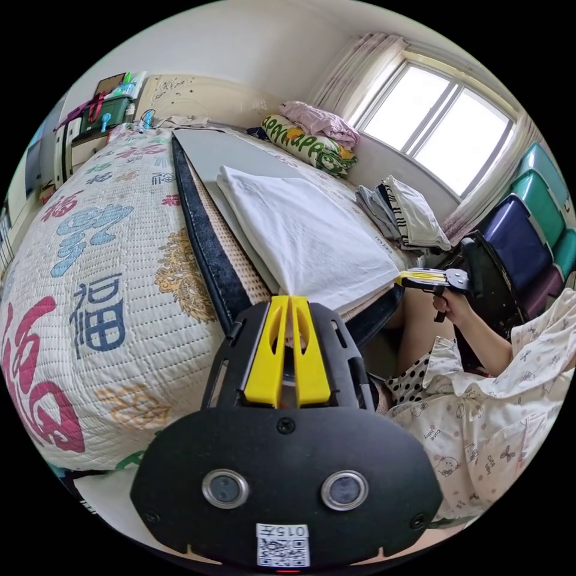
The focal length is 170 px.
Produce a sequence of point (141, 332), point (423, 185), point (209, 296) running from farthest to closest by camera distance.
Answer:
point (423, 185)
point (209, 296)
point (141, 332)

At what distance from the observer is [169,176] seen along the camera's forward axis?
1.180ft

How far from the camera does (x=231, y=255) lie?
0.28 meters

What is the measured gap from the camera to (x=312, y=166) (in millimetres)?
1581

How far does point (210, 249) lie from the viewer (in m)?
0.26

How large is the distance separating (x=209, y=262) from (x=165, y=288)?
79mm

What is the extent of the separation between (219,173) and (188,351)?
555 mm

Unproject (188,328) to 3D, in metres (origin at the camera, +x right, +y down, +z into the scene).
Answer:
(-0.127, 0.042, 0.186)

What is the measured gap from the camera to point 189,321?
0.19 meters

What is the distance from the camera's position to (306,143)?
4.594ft

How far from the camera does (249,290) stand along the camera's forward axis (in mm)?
250

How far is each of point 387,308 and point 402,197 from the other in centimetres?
87.7

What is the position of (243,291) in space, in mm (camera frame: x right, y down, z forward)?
(-70, -5, 243)

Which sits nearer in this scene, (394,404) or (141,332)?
(141,332)

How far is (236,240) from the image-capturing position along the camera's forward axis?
0.31 meters

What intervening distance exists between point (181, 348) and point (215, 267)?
12.8 centimetres

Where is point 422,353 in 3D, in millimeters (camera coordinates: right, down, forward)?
(525, 236, 538)

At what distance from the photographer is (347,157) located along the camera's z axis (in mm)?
1654

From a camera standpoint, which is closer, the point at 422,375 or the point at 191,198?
the point at 191,198

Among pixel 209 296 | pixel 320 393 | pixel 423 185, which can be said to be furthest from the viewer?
pixel 423 185

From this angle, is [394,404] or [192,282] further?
[394,404]

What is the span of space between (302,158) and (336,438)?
7.059 ft

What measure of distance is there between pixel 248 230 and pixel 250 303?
15.2cm
